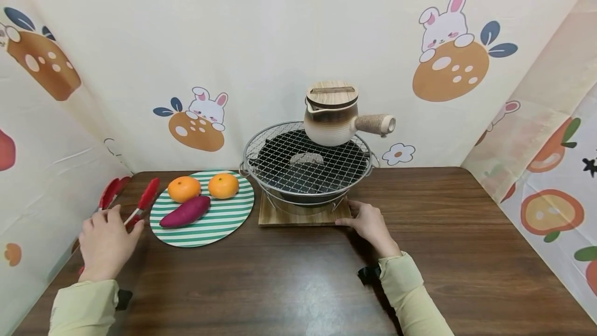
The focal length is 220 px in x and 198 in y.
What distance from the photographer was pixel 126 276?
43.1 centimetres

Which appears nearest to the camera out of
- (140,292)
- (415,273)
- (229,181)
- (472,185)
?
(415,273)

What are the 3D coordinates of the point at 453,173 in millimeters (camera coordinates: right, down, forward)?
(459, 17, 641)

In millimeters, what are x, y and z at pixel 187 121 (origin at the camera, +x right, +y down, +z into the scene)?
(-256, -122, 502)

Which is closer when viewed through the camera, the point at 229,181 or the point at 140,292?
the point at 140,292

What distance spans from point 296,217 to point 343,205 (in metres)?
0.118

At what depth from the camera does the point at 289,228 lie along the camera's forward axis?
49.8 centimetres

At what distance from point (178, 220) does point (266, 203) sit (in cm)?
19.5

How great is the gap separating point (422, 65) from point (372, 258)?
1.487 feet

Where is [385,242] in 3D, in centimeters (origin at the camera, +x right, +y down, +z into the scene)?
(15.7, 14.8, 39.1)

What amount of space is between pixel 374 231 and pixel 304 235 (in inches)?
6.29

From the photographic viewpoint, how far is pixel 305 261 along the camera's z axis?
45.2cm

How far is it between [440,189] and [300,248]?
42.4 cm

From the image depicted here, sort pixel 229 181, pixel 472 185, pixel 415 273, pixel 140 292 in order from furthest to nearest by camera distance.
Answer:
pixel 472 185
pixel 229 181
pixel 140 292
pixel 415 273

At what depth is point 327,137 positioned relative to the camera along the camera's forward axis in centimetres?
43.5

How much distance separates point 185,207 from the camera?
49.0 cm

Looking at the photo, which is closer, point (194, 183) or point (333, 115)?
point (333, 115)

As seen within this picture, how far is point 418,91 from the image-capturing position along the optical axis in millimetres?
472

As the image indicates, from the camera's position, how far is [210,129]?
51.4cm

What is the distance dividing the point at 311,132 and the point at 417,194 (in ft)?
1.172

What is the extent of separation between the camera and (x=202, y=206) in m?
0.512

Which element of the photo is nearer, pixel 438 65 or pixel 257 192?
pixel 438 65

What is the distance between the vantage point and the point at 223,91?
464mm
